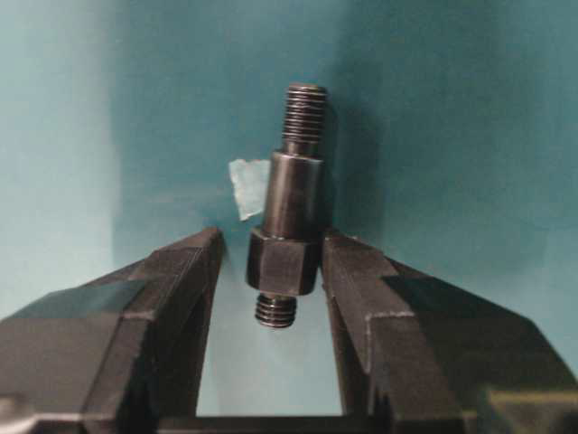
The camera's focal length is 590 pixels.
what depth is the shaft seen at (291, 203) at
Tell me briefly.
Maybe 15.9cm.
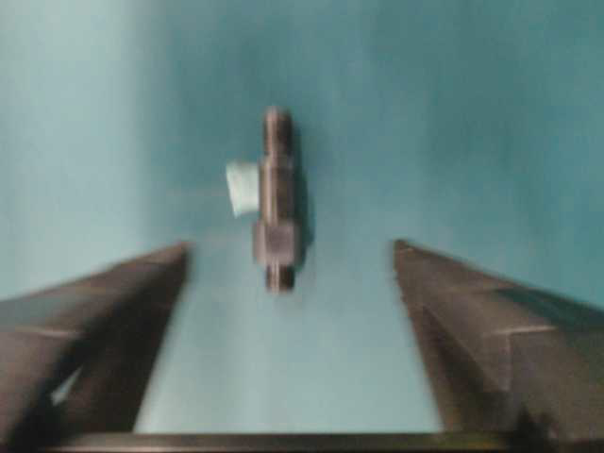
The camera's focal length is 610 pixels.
what depth is the point at (463, 138) at
Tell me briefly.
Maybe 23.1cm.
